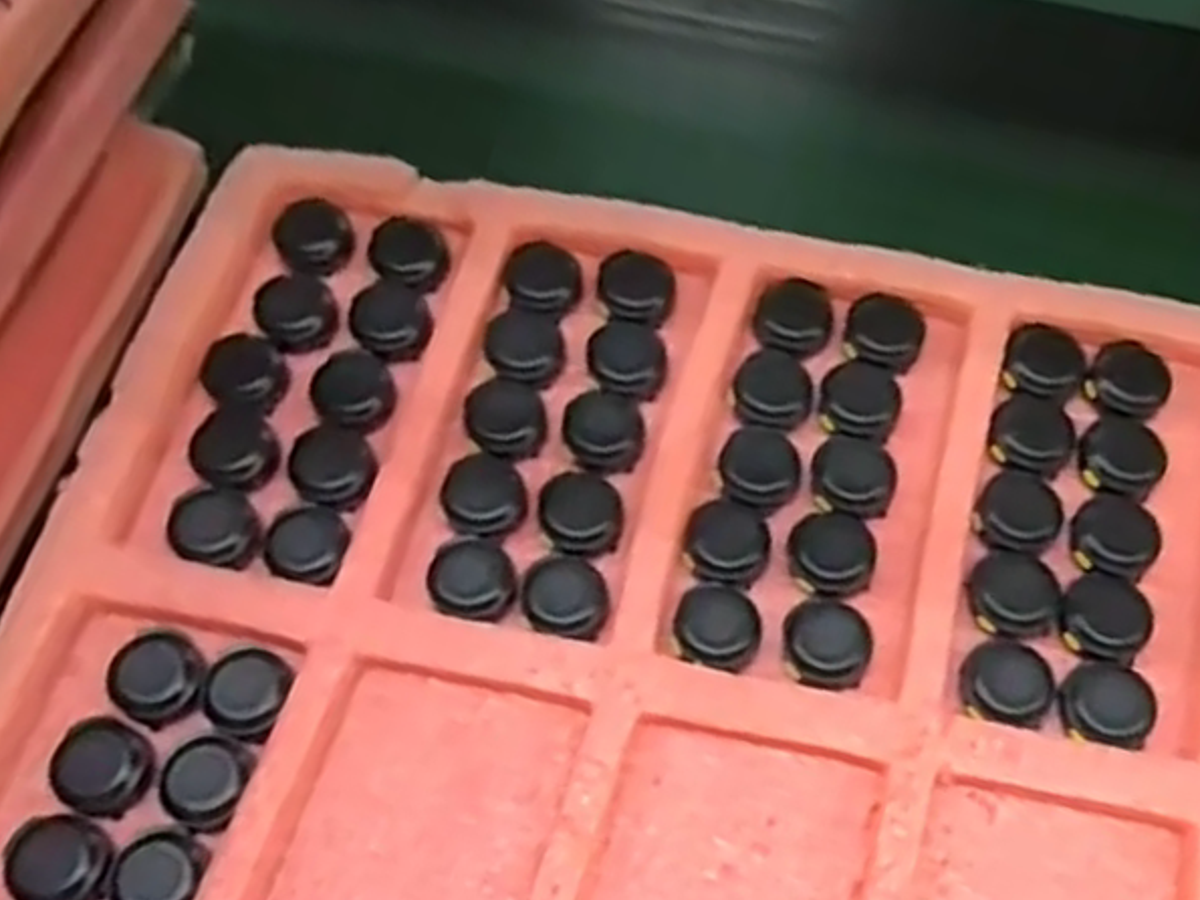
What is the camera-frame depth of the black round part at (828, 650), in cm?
42.2
